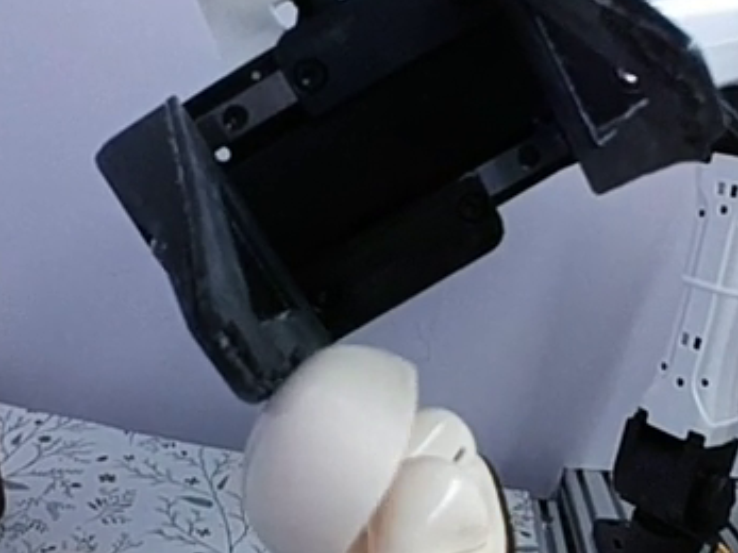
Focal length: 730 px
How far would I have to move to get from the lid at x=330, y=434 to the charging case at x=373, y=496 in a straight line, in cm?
0.8 cm
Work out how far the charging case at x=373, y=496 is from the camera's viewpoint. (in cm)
7.1 cm
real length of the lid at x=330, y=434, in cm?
2.6 cm
